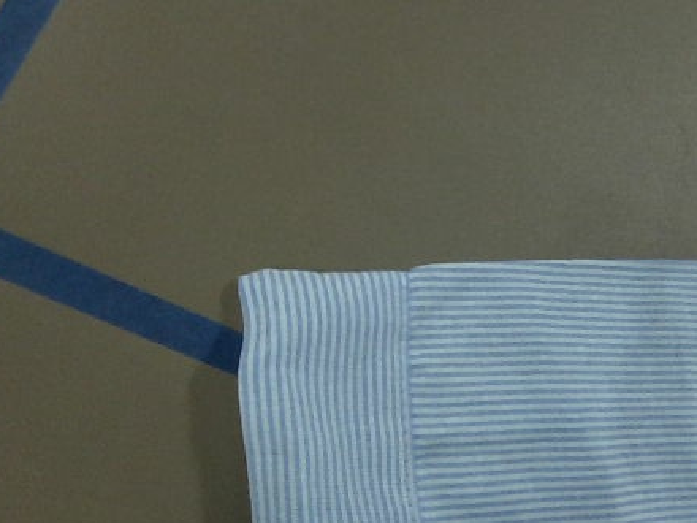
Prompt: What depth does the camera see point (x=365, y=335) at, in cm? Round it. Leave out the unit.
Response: 18

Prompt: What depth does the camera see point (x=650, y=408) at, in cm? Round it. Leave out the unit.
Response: 21

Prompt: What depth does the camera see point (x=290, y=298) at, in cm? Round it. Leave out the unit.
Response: 18

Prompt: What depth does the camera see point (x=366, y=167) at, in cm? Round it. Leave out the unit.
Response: 20

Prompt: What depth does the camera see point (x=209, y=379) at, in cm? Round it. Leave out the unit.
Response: 17

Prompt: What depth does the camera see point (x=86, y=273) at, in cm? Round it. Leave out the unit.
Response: 17

